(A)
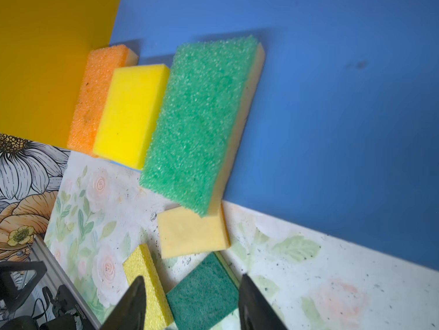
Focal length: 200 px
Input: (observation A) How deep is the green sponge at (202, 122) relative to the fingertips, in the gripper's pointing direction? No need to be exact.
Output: The green sponge at (202, 122) is 0.08 m ahead.
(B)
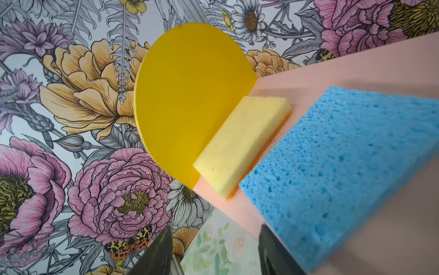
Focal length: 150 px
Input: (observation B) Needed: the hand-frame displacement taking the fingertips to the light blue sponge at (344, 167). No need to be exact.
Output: 0.08 m right, 0.03 m up and 0.02 m forward to get there.
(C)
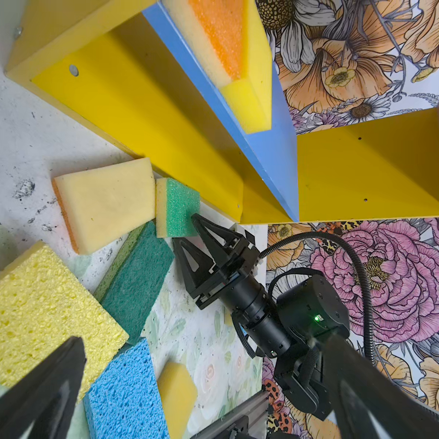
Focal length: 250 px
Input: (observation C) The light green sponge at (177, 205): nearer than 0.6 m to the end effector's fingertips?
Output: Yes
